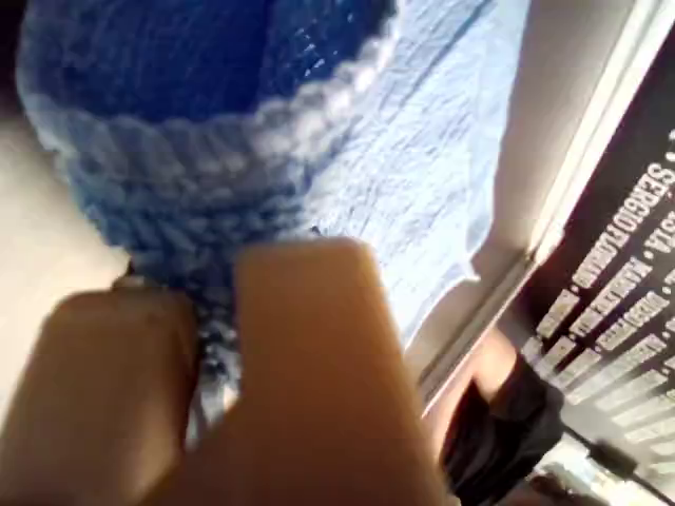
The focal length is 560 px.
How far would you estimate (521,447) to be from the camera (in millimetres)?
996

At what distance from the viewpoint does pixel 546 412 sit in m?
1.02

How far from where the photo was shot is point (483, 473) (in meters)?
0.98

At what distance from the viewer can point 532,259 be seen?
65.9cm

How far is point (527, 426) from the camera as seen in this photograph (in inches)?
39.62

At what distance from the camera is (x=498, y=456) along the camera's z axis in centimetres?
98.3
